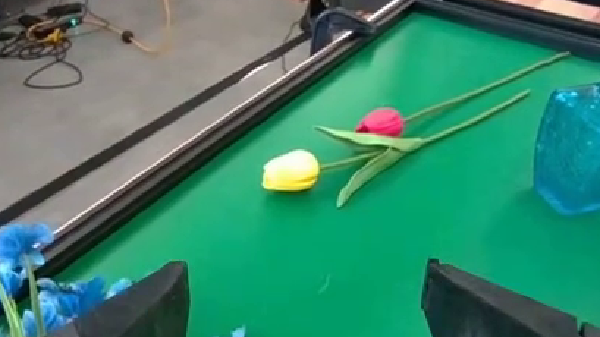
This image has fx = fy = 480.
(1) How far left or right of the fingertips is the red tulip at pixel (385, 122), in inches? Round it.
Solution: right 4
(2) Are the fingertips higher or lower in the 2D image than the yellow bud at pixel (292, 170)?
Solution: Lower.
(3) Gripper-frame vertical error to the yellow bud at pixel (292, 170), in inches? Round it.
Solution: down 2
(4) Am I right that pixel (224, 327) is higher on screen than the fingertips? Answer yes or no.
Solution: No.
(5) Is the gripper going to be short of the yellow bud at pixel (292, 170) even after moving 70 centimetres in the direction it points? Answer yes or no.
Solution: No.
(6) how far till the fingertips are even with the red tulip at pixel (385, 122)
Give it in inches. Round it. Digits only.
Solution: 14
